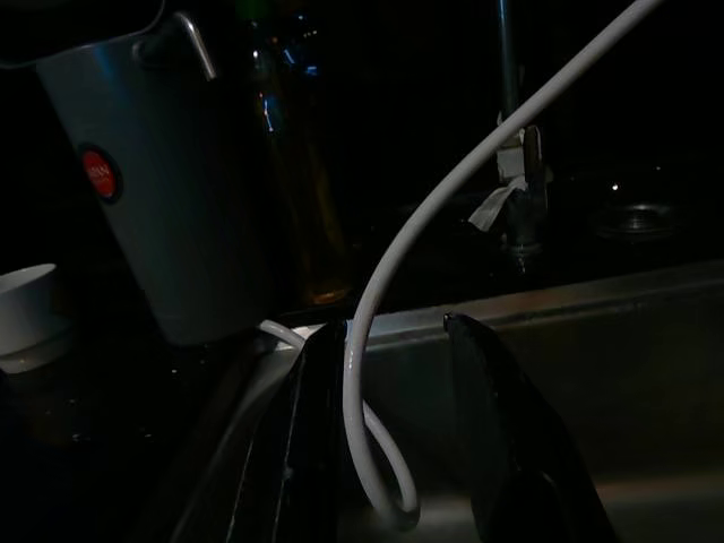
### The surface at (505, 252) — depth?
45.2 cm

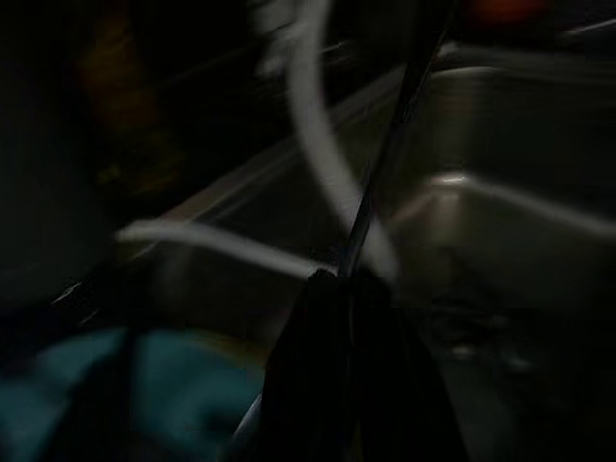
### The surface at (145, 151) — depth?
33.9 cm

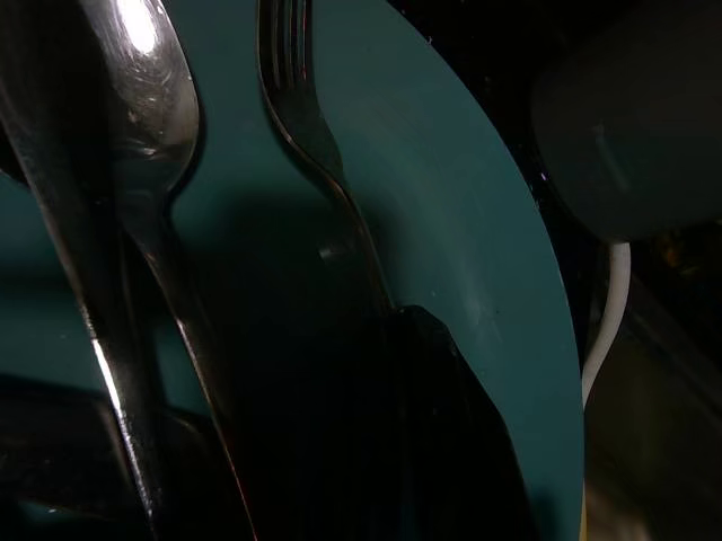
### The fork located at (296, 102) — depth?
10.3 cm

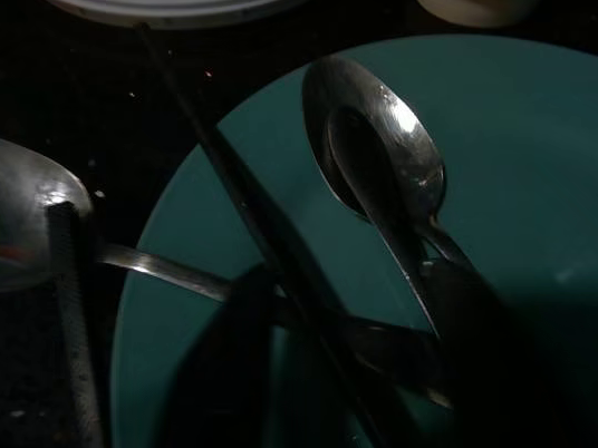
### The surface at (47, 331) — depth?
13.6 cm

